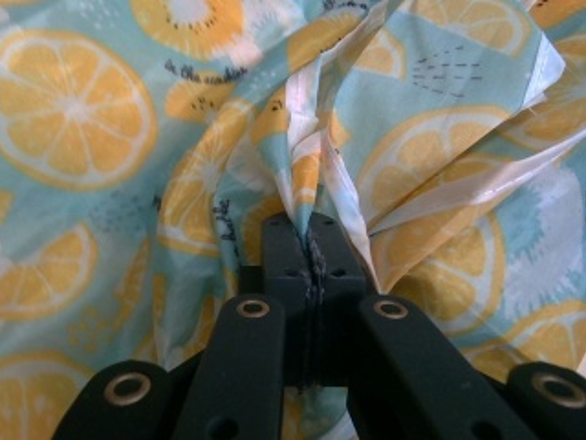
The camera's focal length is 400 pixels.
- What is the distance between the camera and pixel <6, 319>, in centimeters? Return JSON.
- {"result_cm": 10.6}
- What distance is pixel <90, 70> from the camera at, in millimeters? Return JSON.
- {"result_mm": 126}
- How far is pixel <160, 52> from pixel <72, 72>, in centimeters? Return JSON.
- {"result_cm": 3.1}
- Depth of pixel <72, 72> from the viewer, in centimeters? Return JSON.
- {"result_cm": 12.3}
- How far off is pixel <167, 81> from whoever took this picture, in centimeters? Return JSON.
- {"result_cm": 13.7}
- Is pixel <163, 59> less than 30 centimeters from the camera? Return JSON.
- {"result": true}
